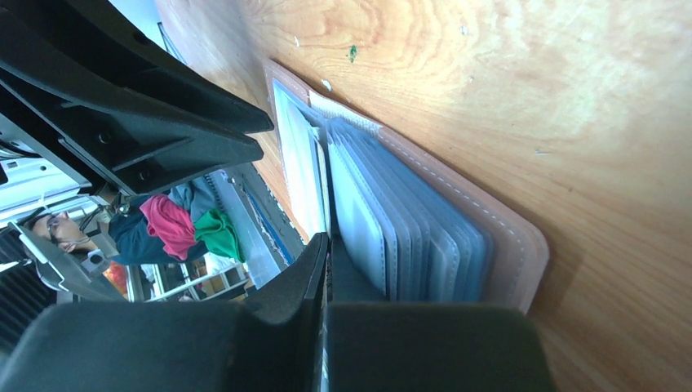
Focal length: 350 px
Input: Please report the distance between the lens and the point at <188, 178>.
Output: 20 cm
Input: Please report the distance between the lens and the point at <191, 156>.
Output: 19 cm
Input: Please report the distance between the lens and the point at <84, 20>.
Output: 17 cm
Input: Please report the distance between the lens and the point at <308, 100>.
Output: 15 cm
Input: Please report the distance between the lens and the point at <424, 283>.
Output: 9 cm
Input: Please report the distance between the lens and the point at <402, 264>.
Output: 8 cm
